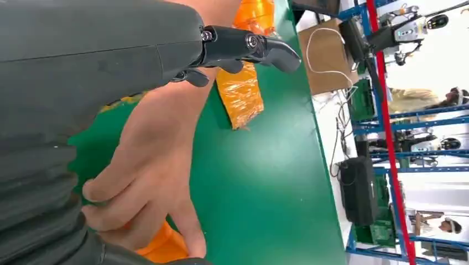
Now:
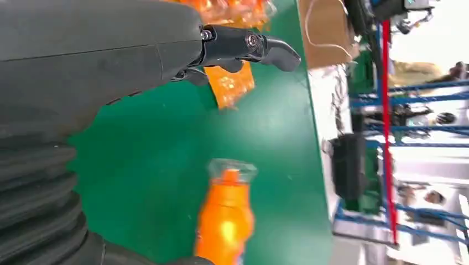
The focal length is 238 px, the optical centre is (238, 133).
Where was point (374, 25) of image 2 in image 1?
[370, 52]
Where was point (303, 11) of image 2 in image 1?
[303, 41]
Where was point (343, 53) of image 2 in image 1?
[343, 78]
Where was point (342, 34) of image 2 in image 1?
[341, 61]
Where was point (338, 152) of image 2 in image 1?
[347, 175]
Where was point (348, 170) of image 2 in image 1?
[358, 195]
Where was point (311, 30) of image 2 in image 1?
[312, 58]
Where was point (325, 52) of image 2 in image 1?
[327, 78]
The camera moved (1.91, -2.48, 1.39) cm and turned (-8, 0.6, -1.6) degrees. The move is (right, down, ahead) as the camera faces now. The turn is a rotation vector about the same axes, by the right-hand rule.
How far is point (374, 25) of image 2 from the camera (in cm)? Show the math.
Match in image 1: (370, 52)
Lens distortion: small
Corrected for the turn = (370, 52) rotated by (8, -0.6, 1.6) degrees = (377, 17)
Disparity in y = 17 − 25 = -8 px, too small to triangulate
Estimated depth ≈ 66.3 cm
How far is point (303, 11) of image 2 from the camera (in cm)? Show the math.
Match in image 1: (303, 41)
Lens distortion: small
Corrected for the turn = (303, 41) rotated by (8, -0.6, 1.6) degrees = (308, 3)
Disparity in y = 3 − 11 = -8 px, too small to triangulate
Estimated depth ≈ 67.9 cm
